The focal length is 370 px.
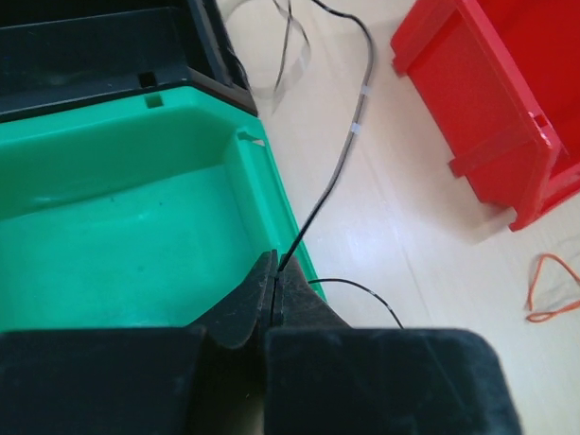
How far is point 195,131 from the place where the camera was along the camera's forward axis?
0.608 ft

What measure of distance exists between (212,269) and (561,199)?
0.236 metres

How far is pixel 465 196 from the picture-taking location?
0.891 feet

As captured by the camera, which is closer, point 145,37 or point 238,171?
point 238,171

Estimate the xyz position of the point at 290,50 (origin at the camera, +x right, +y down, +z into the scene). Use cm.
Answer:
(0.1, -12.3, 27.1)

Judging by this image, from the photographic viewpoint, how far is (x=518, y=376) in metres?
0.246

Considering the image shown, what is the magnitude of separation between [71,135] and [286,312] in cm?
12.5

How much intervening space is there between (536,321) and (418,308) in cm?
9.1

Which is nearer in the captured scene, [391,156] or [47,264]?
[47,264]

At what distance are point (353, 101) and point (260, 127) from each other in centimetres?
9.2

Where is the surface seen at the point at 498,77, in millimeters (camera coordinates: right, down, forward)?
(119, -80, 208)

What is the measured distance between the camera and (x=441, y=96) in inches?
10.38

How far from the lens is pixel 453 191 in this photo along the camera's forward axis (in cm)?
27.0

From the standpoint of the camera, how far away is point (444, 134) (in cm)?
27.9

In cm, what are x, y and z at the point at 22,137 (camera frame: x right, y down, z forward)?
(-10.5, -3.1, 14.5)

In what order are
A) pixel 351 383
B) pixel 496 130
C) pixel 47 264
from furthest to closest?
pixel 496 130 > pixel 47 264 > pixel 351 383

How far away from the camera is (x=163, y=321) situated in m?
0.209

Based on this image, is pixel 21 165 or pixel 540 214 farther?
pixel 540 214

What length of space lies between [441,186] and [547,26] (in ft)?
0.480

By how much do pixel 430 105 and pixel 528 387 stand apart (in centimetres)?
21.0

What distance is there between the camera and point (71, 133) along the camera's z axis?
0.152 meters

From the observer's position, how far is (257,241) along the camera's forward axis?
0.208 metres

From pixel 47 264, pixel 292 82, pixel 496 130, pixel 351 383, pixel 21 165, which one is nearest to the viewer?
pixel 351 383
